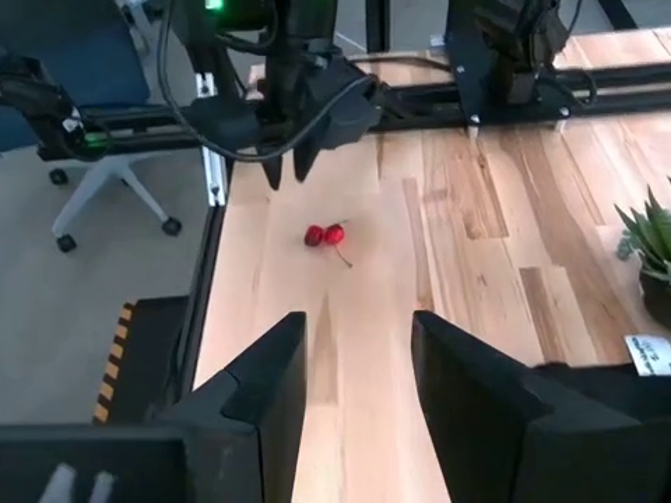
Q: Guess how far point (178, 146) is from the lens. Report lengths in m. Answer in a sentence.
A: I'd say 0.61m.
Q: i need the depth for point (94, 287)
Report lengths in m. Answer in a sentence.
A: Point (94, 287) sits about 1.52m away.
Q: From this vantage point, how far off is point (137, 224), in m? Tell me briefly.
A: 1.68m from the camera.
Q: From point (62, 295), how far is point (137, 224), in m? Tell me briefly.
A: Roughly 0.36m in a straight line.
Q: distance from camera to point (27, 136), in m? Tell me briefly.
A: Approximately 1.24m.
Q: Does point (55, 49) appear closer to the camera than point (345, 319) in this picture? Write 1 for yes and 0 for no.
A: 0
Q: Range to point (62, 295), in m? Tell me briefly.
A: Around 1.51m.
